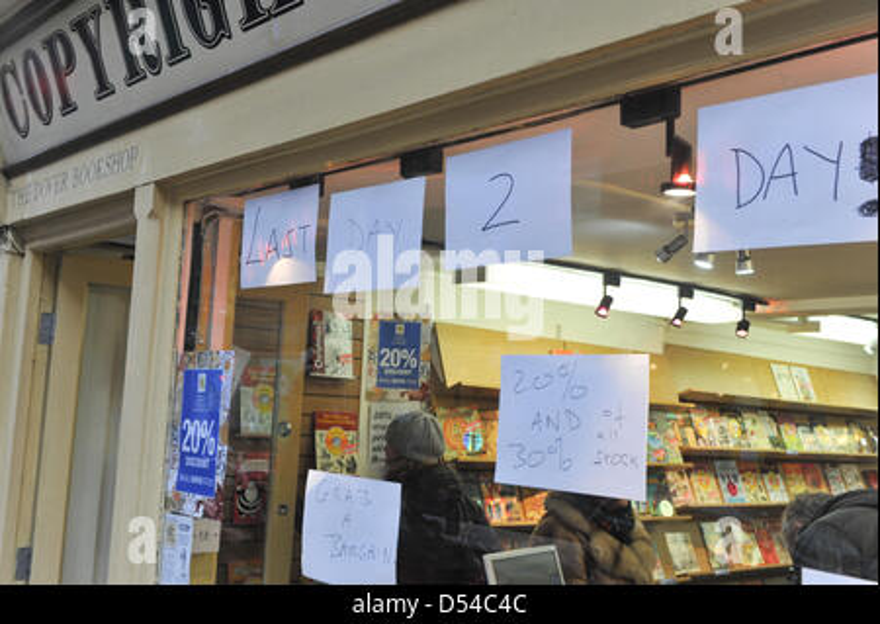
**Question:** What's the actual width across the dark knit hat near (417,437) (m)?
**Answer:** Maybe 0.20m.

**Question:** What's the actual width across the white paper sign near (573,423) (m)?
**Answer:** Maybe 0.42m.

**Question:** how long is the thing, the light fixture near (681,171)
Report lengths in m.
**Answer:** 0.16m, roughly.

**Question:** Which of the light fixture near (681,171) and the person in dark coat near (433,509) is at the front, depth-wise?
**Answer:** Pretty sure it's the light fixture.

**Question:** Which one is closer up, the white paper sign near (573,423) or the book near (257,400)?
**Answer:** The white paper sign sits closer.

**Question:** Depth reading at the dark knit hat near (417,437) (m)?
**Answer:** 4.34m or so.

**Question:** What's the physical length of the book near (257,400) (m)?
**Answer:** That's around 0.29m.

